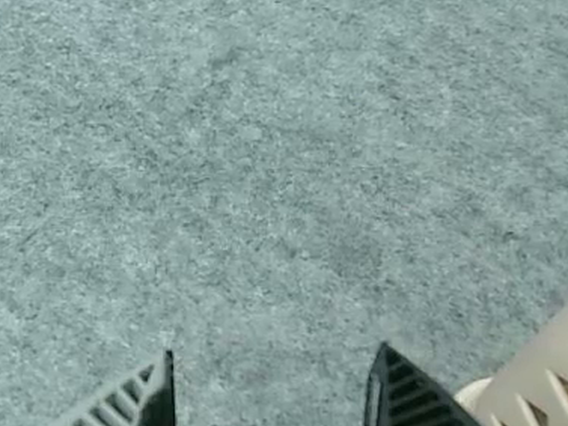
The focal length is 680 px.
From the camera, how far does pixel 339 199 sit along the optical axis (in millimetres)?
203

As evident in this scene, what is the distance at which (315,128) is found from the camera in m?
0.21

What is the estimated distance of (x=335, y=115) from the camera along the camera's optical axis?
0.22 m

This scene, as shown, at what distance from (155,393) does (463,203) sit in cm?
12.6

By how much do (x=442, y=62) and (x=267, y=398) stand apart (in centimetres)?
13.0

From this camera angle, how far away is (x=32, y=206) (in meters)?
0.18

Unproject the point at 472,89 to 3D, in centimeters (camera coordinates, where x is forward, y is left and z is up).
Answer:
(23.3, -6.1, 4.0)

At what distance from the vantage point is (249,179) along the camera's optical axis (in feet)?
0.66

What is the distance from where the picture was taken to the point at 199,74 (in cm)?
21.5

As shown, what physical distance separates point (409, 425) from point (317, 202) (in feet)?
0.36

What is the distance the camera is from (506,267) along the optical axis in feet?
0.66

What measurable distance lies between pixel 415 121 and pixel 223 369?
102 millimetres

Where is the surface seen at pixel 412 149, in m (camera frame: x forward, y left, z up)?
(0.216, -0.039, 0.019)

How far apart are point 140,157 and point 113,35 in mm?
46

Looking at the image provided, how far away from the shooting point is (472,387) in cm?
17.9

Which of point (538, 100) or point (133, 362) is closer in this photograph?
point (133, 362)

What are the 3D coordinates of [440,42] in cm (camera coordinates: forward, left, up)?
(24.1, -5.3, 5.8)

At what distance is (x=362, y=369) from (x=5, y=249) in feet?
0.33

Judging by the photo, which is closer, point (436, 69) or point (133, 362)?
point (133, 362)

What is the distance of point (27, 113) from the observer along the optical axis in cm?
19.6
